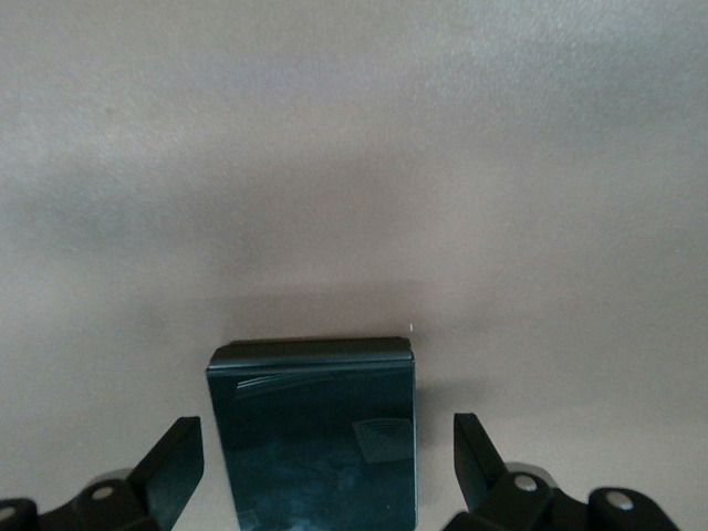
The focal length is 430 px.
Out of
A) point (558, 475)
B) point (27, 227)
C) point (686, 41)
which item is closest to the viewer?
point (686, 41)

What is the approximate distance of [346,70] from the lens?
131 mm

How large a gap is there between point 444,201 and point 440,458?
107mm

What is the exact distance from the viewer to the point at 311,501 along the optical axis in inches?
6.46

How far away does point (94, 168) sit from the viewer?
0.141 metres

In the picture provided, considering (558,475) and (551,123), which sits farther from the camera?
(558,475)

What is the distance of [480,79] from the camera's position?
0.430 feet

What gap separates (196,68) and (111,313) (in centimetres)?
9.3

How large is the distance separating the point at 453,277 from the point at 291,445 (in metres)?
0.085

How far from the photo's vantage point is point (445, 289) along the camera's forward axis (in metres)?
0.153

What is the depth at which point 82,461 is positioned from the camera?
0.179 metres

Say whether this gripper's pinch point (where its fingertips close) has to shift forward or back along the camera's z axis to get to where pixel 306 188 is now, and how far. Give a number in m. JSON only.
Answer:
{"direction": "back", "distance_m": 0.022}

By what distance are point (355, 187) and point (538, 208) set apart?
0.062 meters

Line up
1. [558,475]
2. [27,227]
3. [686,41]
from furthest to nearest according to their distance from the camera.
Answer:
[558,475], [27,227], [686,41]

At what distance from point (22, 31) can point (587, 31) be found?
6.69 inches

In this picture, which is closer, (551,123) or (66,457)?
(551,123)

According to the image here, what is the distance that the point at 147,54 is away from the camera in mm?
130

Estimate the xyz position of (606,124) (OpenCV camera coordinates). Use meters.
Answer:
(0.079, -0.045, 0.134)

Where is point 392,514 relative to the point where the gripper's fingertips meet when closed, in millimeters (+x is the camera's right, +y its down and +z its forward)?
(25, 37, 2)

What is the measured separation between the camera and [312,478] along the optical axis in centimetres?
16.1

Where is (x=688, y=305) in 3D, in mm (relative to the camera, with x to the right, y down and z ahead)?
(120, 14, 154)

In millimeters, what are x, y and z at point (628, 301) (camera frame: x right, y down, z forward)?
(98, 12, 153)

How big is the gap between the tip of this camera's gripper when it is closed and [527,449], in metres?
0.083

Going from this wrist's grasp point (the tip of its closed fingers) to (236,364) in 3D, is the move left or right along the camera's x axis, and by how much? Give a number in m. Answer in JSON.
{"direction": "left", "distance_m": 0.031}

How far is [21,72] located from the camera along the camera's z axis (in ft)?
0.434

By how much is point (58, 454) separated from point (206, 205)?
0.129 metres

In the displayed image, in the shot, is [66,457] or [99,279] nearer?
[99,279]
